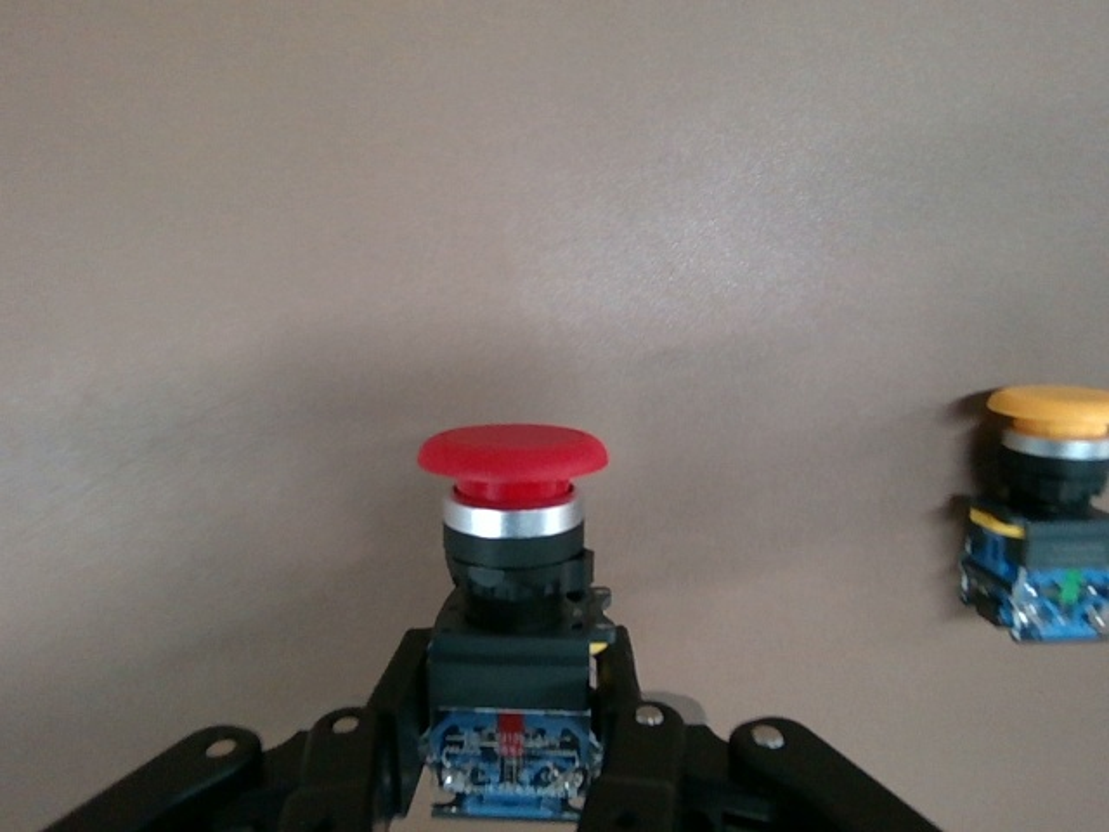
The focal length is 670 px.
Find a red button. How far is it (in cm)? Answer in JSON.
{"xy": [506, 467], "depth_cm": 13.4}
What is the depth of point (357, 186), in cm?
20.9
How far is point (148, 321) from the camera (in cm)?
21.3
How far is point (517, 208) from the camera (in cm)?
21.2
